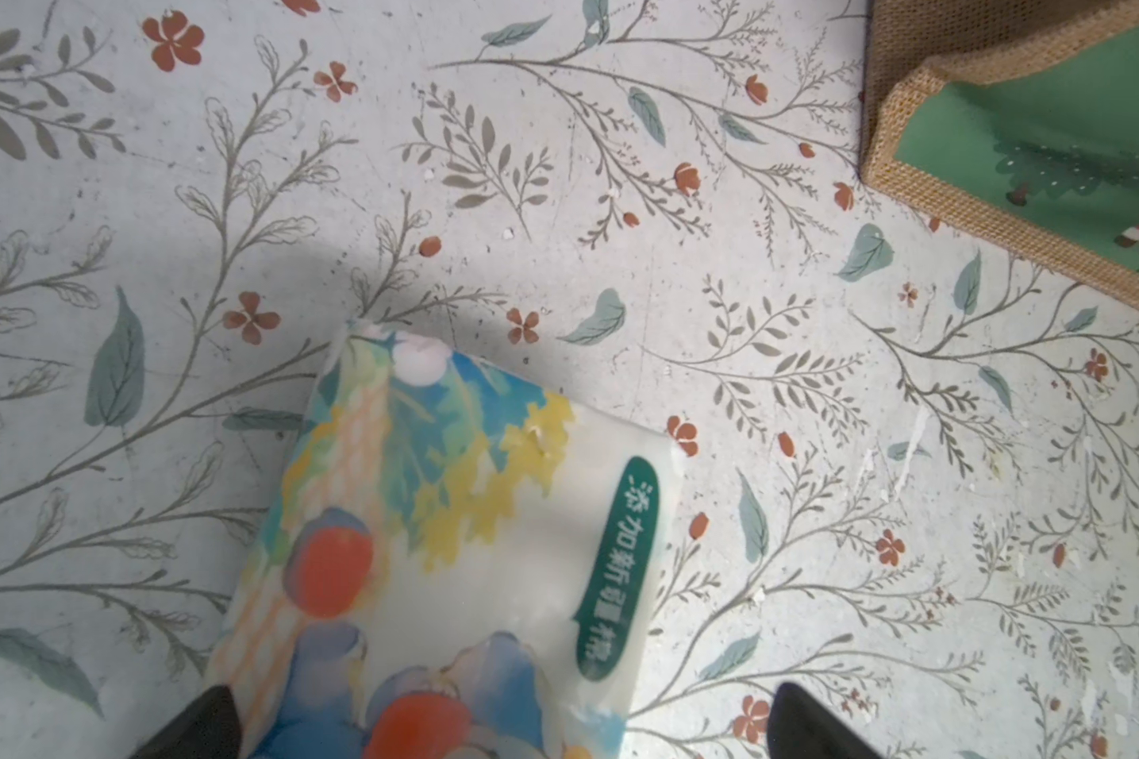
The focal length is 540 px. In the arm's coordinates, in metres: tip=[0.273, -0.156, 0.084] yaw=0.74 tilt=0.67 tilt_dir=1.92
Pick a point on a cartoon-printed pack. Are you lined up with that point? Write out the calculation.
Cartoon-printed pack: at (441, 595)
Where the gripper would land, going straight down: (483, 687)
Gap right in the picture ≈ -0.009 m
Gap up in the picture ≈ 0.017 m
Picture right, in the arm's axes = (cos(yaw), sin(yaw)) = (cos(0.74), sin(0.74)) = (0.738, 0.674)
Picture up, in the arm's axes = (-sin(yaw), cos(yaw)) = (-0.674, 0.738)
Move = gap right × picture right + gap up × picture up = -0.009 × (0.738, 0.674) + 0.017 × (-0.674, 0.738) = (-0.018, 0.006) m
Goal = tip + move = (0.273, -0.156) + (-0.018, 0.006) = (0.255, -0.150) m
Length of the move = √((-0.018)² + 0.006²) = 0.019 m
Lined up (within 0.02 m)? 0.019 < 0.02, so yes
